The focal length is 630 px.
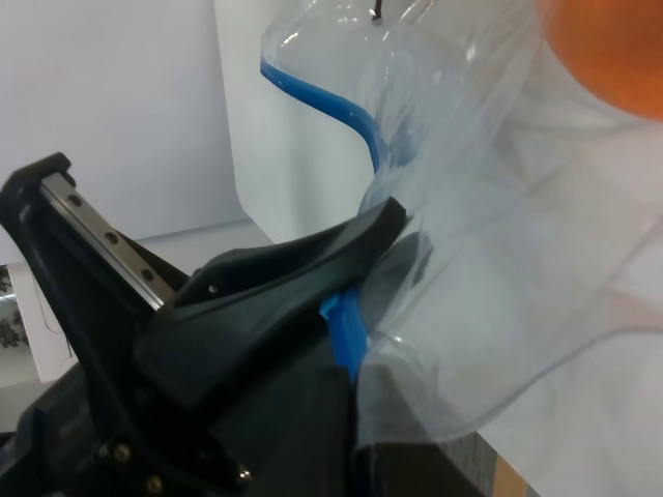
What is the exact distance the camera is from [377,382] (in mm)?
107

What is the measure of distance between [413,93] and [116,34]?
0.484 meters

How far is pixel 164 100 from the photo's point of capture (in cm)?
78.4

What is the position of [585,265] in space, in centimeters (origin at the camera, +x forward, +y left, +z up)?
(28.2, -11.2, -0.7)

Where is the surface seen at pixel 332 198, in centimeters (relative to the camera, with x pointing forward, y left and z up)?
(53.5, 0.2, 4.4)

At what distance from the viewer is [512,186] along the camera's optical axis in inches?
12.24

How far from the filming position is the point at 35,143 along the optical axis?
75.0 centimetres

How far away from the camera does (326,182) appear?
53.8 centimetres

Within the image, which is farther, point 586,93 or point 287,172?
point 287,172

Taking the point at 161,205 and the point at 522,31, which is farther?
the point at 161,205

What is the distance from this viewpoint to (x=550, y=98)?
282 millimetres

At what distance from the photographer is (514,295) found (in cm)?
31.9

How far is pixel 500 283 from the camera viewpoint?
324 mm

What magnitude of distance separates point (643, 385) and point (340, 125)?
11.56 inches

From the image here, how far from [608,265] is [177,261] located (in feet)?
3.821

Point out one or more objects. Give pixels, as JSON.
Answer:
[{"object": "blue strip", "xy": [342, 326]}]

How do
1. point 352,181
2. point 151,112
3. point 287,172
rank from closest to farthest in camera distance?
point 352,181
point 287,172
point 151,112

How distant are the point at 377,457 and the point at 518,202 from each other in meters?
0.243
